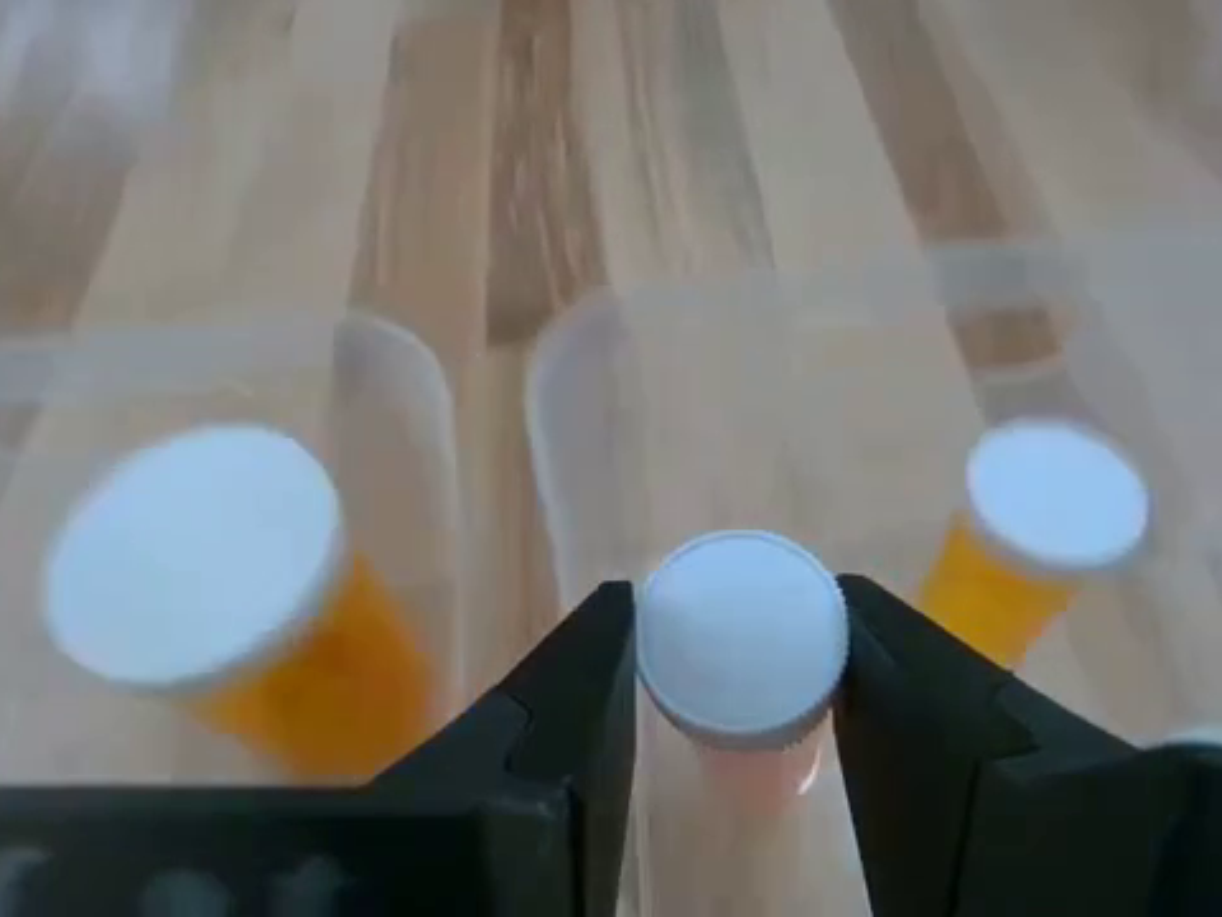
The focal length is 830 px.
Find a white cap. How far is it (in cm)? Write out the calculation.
Position in the image: (739, 607)
Edge pixels: (742, 531), (742, 747)
Size in the image = 747 − 531 = 216 px
Actual size ≈ 2.6 cm
Distance = focal length × actual size ÷ size in the image = 830 × 2.6 ÷ 216 = 10.0 cm
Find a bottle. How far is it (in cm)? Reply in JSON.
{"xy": [220, 607], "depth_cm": 12.0}
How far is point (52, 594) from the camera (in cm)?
12.3
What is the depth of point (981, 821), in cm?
5.7
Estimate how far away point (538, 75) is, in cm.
31.3
